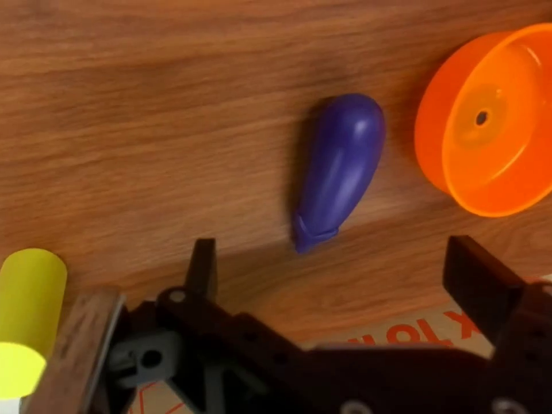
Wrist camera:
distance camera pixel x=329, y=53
7.3 inches.
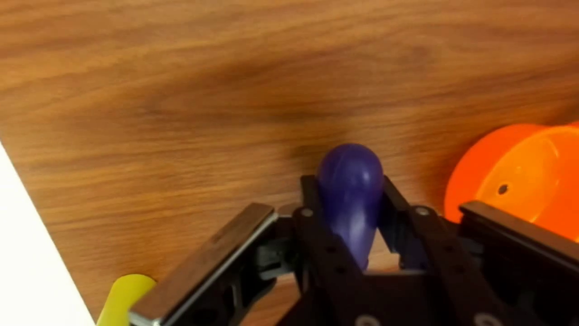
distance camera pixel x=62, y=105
6.1 inches.
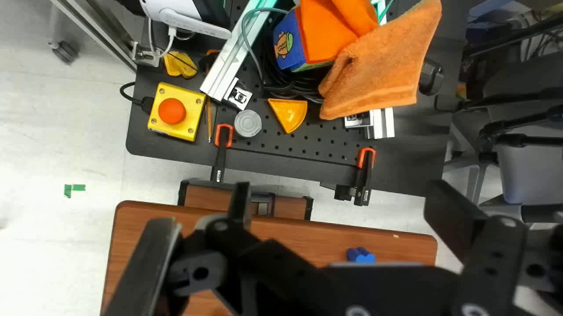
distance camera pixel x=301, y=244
24.6 inches.
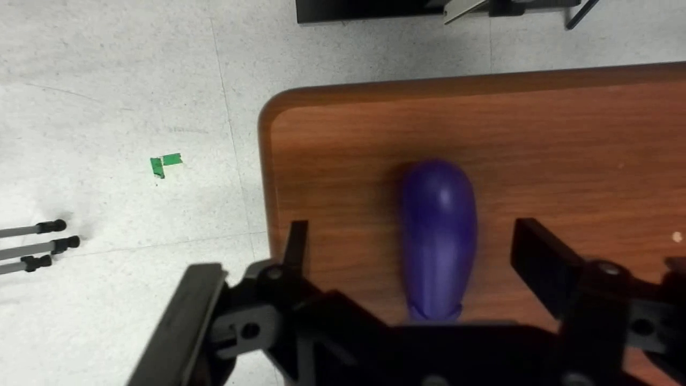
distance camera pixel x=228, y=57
35.1 inches.
